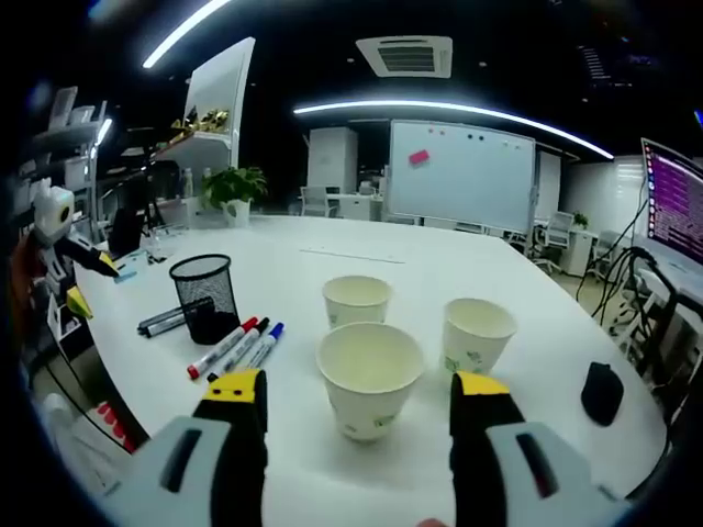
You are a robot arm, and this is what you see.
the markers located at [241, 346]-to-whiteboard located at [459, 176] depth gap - 95.2 cm
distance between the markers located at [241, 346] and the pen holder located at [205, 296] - 7.2 cm
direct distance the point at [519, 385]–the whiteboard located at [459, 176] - 124.9 cm
